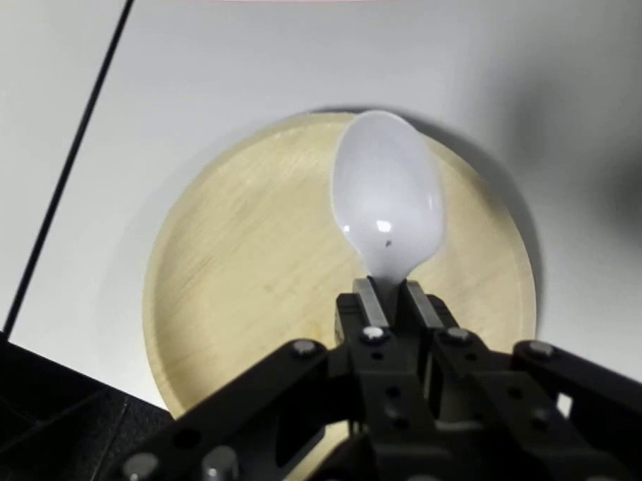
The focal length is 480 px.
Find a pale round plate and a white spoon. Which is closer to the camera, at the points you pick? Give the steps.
Pale round plate: at (257, 248), depth ≈ 34.5 cm
White spoon: at (387, 183), depth ≈ 16.8 cm
Comparison: 16.8 < 34.5
Answer: white spoon
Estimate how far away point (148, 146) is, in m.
0.376
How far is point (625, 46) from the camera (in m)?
0.318
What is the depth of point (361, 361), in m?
0.110
